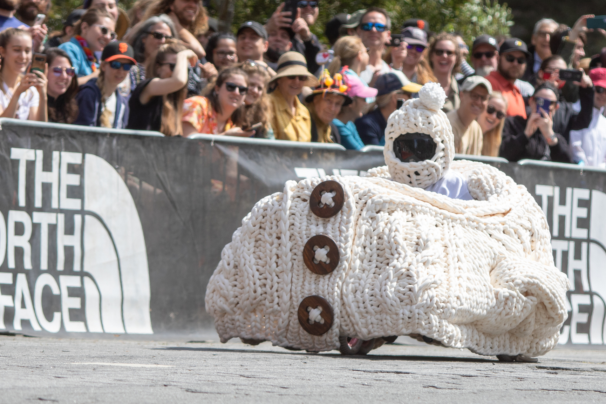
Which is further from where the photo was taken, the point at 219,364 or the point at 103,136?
the point at 103,136

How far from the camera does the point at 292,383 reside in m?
9.43

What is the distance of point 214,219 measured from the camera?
16162 mm

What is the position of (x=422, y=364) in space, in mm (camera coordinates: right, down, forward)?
(693, 947, 12359)

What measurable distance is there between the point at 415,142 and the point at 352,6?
17.0 metres

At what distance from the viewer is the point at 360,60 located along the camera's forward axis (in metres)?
20.2

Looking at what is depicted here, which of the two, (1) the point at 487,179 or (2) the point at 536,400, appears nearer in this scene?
(2) the point at 536,400

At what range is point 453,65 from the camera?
70.1 feet

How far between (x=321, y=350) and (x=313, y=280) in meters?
0.45

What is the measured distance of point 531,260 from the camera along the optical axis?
1375 centimetres

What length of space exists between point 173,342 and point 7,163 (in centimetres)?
189

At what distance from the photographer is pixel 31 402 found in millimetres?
7620

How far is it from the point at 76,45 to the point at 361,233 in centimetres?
603

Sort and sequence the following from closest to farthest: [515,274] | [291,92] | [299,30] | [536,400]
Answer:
[536,400] < [515,274] < [291,92] < [299,30]

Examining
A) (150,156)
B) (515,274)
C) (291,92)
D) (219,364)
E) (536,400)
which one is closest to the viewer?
(536,400)

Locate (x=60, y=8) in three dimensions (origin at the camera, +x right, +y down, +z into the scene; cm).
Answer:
(-354, -282, 3111)

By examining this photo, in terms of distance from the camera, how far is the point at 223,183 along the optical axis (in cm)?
1619

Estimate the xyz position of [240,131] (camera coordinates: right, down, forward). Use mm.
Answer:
(-517, -582, 17502)

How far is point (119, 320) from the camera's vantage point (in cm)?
1534

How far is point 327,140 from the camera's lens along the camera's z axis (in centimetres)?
1882

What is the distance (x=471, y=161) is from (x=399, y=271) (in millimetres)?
2536

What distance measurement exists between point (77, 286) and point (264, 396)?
6784 mm

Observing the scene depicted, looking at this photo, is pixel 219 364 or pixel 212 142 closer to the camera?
pixel 219 364
